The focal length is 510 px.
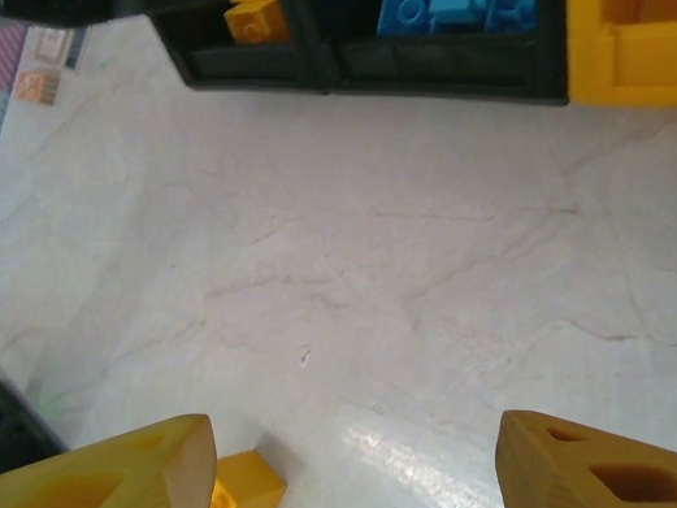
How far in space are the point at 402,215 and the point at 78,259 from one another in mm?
319

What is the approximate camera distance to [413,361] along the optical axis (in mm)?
248

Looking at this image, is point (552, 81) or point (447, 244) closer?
point (552, 81)

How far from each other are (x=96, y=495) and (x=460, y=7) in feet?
0.716

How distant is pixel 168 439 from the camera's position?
0.262 feet

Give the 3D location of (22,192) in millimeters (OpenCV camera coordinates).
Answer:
(-328, -64, 530)

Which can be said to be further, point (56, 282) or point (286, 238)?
point (56, 282)

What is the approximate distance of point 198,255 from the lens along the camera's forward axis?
13.88 inches

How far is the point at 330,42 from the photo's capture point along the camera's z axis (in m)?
0.237

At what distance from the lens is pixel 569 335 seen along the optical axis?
208 millimetres

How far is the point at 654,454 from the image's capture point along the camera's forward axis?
0.071m

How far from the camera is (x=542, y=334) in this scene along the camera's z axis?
0.702 feet

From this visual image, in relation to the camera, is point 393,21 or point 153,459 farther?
point 393,21

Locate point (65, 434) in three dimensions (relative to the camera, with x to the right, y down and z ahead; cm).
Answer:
(-22.7, 15.0, 42.6)

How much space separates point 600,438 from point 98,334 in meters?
0.413

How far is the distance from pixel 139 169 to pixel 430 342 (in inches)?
11.16

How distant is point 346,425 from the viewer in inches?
10.46

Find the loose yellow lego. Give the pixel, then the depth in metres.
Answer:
(242,498), 0.260 metres
